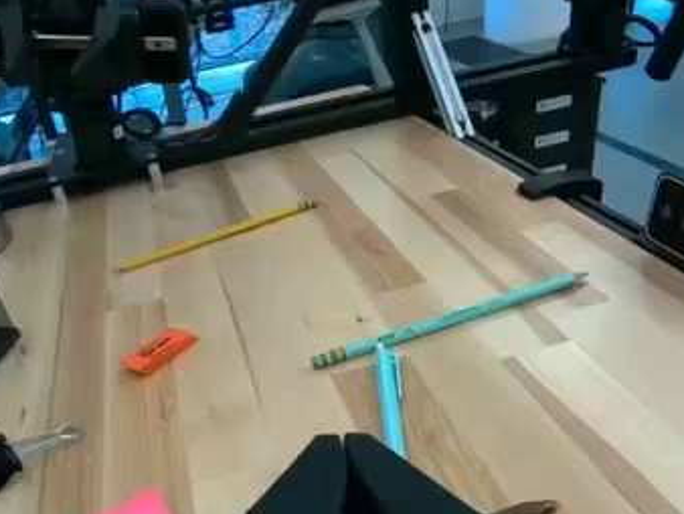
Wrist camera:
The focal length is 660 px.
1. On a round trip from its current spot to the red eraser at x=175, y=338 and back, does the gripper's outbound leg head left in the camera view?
yes
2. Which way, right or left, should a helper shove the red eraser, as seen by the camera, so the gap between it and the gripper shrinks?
right
